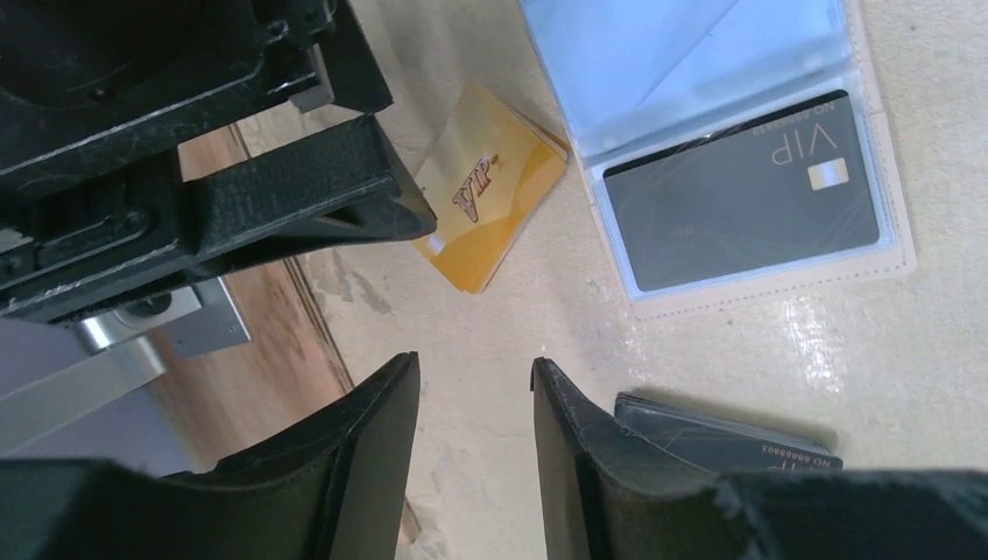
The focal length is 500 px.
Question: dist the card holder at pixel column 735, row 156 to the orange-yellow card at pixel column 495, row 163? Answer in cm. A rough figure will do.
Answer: Approx. 10 centimeters.

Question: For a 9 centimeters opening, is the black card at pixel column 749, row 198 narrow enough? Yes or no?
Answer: Yes.

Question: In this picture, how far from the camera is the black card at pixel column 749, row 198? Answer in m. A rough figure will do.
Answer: Approx. 0.19 meters.

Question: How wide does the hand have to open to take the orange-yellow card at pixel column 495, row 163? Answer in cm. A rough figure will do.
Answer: Approx. 6 centimeters.

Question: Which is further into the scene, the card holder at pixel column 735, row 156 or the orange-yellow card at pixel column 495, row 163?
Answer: The orange-yellow card.

